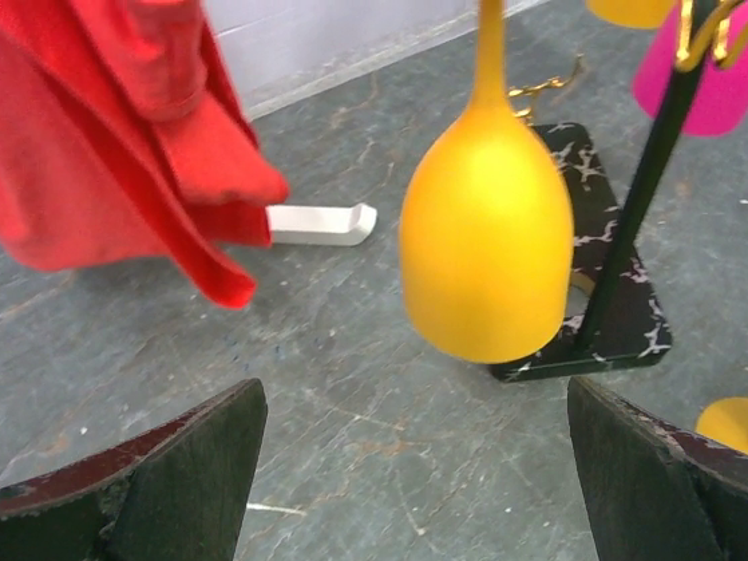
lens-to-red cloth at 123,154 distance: 24.2 centimetres.
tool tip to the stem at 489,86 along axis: 9.1 centimetres.
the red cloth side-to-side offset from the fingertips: 13.6 centimetres left.
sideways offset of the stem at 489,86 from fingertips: 2.6 centimetres right.
